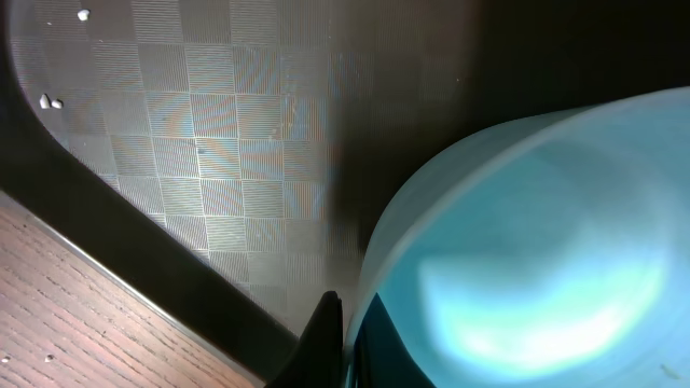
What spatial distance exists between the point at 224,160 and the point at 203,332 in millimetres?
55

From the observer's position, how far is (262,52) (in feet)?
0.303

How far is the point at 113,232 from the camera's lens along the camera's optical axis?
0.342 feet

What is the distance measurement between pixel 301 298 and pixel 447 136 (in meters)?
0.072

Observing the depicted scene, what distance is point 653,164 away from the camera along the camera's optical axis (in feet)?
0.297

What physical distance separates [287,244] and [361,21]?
0.227 ft

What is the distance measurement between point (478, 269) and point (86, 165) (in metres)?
0.121

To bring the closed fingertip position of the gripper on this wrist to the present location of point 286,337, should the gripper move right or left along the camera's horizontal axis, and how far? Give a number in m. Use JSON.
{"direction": "left", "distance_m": 0.020}

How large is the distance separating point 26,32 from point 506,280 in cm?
14.9

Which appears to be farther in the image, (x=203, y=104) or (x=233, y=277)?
(x=233, y=277)

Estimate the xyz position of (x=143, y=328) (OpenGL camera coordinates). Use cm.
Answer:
(-7.4, -5.1, -13.0)

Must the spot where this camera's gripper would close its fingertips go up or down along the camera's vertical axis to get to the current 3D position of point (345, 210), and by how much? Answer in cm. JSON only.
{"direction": "up", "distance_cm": 2.9}

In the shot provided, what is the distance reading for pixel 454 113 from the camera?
0.098 metres

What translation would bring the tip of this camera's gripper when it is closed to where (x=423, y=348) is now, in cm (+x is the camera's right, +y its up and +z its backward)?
(2.6, -1.4, -1.4)

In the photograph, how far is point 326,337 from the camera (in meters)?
0.067

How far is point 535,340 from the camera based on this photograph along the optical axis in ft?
0.361

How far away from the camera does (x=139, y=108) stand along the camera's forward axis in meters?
0.098

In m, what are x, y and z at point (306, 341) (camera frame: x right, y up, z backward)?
(-0.007, -0.028, -0.066)

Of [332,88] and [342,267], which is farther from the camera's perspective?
[342,267]

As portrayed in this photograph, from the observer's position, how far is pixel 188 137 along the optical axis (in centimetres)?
10.1

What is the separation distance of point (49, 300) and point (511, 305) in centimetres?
15.9

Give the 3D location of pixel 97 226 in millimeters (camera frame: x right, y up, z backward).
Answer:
(-72, -10, -102)

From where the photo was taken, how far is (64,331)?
13.1cm

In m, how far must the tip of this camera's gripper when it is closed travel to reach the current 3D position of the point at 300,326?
0.037
